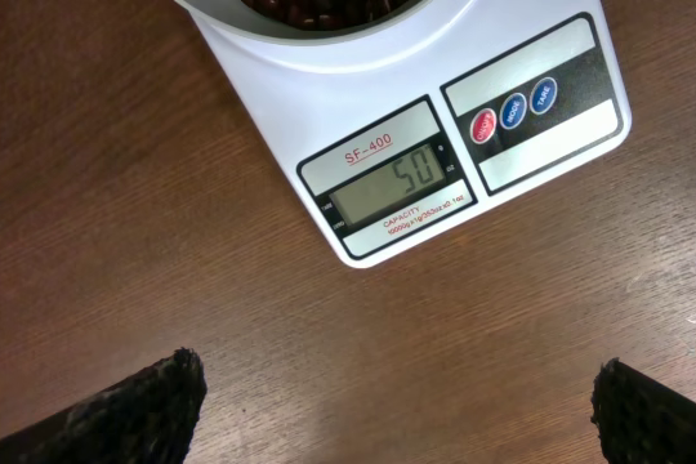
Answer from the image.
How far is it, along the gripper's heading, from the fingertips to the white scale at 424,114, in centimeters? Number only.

11.9

